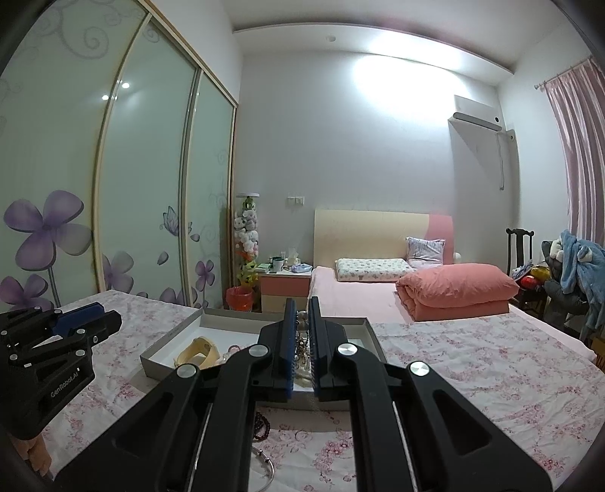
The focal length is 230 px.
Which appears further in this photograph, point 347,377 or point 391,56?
point 391,56

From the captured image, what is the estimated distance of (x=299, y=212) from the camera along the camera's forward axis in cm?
233.0

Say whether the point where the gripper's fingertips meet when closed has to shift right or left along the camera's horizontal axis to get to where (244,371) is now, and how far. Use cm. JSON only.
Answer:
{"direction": "left", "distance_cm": 2.0}

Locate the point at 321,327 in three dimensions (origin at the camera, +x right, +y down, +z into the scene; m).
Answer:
(0.008, 0.034, 0.095)

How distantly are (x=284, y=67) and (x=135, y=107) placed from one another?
2.018 meters

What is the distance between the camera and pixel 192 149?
5.118ft

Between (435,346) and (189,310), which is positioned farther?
(189,310)

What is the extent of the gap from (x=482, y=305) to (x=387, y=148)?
5.942ft

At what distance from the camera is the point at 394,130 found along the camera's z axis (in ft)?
7.048

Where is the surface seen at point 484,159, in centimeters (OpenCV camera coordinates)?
(220.3, -105.1, 204.3)

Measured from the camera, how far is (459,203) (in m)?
2.132

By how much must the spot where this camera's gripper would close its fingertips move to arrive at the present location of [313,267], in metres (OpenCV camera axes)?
(0.109, 0.167, 2.139)

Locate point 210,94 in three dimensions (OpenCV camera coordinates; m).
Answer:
(-0.828, -1.374, 1.669)

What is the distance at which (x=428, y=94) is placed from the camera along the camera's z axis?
6.711 feet

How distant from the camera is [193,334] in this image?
379mm

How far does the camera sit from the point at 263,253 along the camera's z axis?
2.396 metres

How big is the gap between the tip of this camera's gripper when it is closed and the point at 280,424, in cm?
16.9

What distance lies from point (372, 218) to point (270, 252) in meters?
1.075

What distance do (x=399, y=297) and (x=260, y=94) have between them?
8.239 feet

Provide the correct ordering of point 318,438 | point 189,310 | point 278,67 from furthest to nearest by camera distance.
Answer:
point 278,67
point 189,310
point 318,438

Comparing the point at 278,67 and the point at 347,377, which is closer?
the point at 347,377

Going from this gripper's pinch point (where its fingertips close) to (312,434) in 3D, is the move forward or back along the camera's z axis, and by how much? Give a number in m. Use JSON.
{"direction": "forward", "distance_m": 0.052}

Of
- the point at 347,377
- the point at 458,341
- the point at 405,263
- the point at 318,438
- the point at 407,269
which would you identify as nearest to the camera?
the point at 347,377

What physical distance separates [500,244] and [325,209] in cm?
224.0

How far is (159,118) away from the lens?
111.8 centimetres

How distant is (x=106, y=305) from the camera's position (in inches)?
17.05

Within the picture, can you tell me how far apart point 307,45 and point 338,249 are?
2.453 metres
